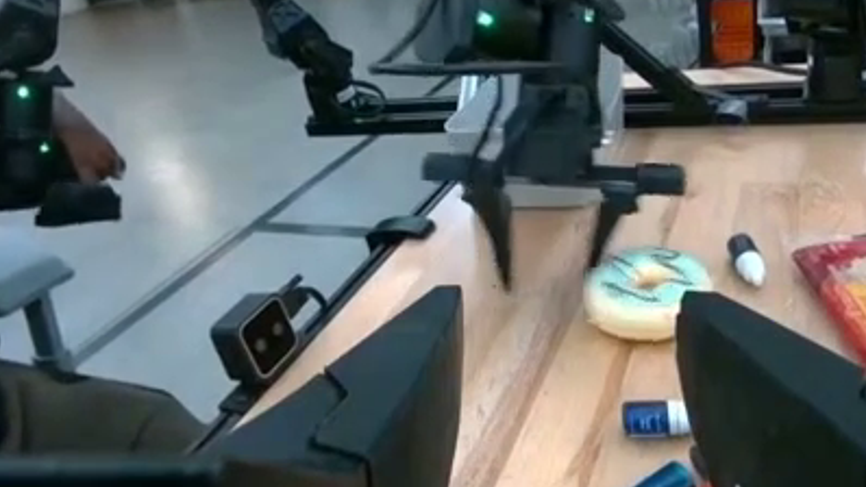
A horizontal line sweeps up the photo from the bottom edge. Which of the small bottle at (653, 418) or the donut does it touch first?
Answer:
the small bottle
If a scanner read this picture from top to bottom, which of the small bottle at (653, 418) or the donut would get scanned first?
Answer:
the donut
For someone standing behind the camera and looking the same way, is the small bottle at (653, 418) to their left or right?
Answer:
right
